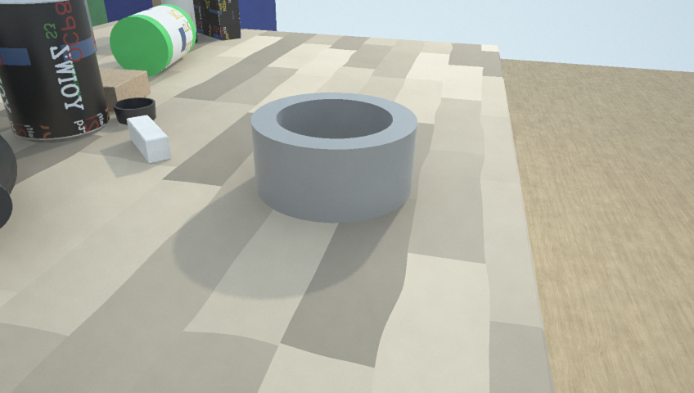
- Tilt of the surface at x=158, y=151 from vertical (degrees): 0
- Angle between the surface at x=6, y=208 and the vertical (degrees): 0
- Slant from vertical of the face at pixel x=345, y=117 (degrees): 0
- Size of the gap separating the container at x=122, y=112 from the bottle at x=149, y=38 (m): 0.12
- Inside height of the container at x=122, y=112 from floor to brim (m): 0.01
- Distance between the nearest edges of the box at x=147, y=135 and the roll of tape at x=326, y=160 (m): 0.07
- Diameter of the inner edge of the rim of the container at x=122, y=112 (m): 0.03
